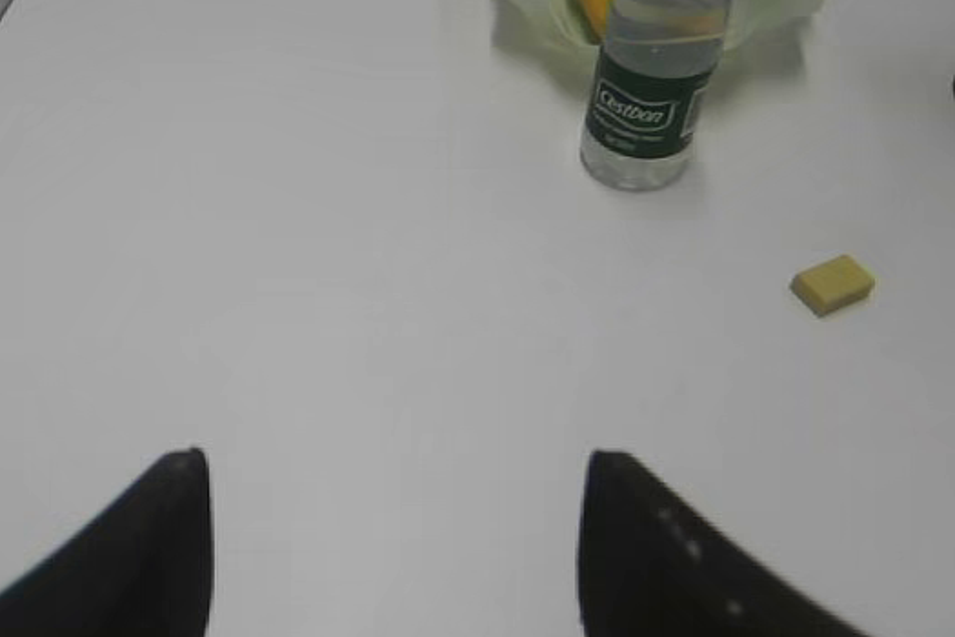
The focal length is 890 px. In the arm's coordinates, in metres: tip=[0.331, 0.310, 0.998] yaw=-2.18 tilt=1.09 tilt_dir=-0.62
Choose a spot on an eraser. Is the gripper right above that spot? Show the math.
Eraser: pixel (832, 283)
Spot straight below the gripper: below the picture
Error right in the picture: about 0.222 m
Error up in the picture: about 0.229 m
Picture right, in the arm's axes = (cos(yaw), sin(yaw)) = (cos(-2.18), sin(-2.18)) = (-0.572, -0.820)
Picture up, in the arm's axes = (-sin(yaw), cos(yaw)) = (0.820, -0.572)
Move = error right * picture right + error up * picture up = 0.222 * (-0.572, -0.820) + 0.229 * (0.820, -0.572) = (0.061, -0.313) m
New position = tip + move = (0.331, 0.310) + (0.061, -0.313) = (0.392, -0.003) m
Distance to move = sqrt(0.061^2 + (-0.313)^2) = 0.319 m
Lined up (within 0.02 m)? 0.319 >= 0.02, so no
